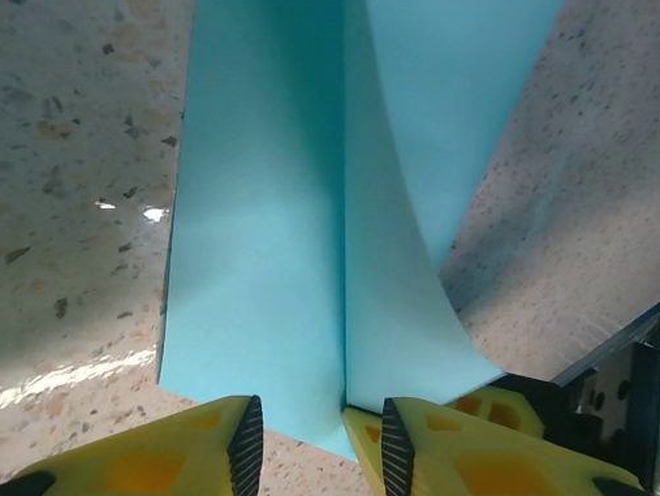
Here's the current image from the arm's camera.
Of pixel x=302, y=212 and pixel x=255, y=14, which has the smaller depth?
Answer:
Pixel x=255, y=14.
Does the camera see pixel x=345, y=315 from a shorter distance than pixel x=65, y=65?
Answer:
No.
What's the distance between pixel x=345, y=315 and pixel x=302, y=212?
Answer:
Approx. 4.5 cm.
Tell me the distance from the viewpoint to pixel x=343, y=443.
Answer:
Approx. 19.8 cm.
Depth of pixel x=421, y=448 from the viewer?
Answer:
Approx. 7.0 cm.
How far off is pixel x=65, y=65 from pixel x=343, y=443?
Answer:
Approx. 17.0 cm.
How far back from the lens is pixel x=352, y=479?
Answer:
Approx. 23.7 cm.
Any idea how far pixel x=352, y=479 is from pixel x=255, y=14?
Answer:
Approx. 21.4 cm.
